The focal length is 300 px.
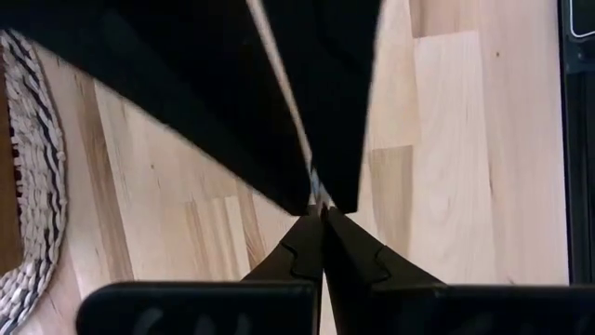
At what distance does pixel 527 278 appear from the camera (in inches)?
8.42

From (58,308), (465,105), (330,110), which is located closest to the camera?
(330,110)

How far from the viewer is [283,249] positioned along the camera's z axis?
0.07 meters

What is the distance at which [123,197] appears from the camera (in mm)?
215

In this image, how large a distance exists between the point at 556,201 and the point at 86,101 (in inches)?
13.08

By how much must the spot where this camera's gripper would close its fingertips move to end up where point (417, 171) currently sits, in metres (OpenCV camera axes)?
(0.071, -0.018, 0.097)

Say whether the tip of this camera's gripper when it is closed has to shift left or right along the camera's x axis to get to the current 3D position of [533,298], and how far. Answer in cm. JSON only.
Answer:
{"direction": "right", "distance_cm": 1.8}

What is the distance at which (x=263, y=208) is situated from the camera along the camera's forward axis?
21.3 cm

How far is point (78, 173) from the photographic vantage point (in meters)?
0.21

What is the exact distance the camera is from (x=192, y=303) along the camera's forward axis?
34 millimetres

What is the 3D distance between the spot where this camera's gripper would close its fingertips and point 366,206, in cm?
10.7

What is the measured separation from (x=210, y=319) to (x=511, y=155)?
230mm

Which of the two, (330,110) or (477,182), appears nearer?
(330,110)

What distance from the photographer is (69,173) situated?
213 millimetres

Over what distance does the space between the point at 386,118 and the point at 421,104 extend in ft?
0.08

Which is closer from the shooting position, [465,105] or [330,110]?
[330,110]

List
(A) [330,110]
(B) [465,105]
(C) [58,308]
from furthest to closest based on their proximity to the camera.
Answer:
(C) [58,308] > (B) [465,105] > (A) [330,110]

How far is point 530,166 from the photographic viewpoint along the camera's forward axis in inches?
8.00

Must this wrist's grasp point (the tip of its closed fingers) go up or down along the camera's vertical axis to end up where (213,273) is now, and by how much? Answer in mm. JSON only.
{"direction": "down", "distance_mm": 56}

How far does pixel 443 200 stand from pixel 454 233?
2.5 centimetres

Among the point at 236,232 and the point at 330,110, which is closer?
the point at 330,110

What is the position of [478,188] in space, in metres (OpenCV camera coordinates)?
(0.123, 0.013, 0.206)

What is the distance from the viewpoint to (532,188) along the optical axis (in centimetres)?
20.5

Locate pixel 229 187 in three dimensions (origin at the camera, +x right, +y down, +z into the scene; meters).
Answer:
(-0.050, 0.012, 0.212)

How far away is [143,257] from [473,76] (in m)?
0.26

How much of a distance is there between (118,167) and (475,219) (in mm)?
254

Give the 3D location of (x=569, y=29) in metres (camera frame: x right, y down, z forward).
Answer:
(0.169, -0.088, 0.187)
